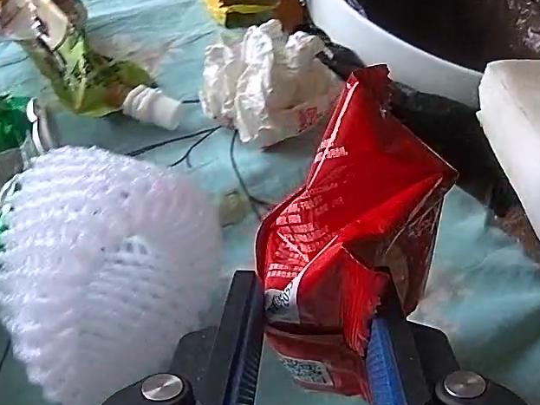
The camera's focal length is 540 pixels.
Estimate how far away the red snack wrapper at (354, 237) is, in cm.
12.4
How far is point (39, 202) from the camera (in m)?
0.153
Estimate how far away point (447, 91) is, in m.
0.288
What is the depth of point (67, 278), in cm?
13.8
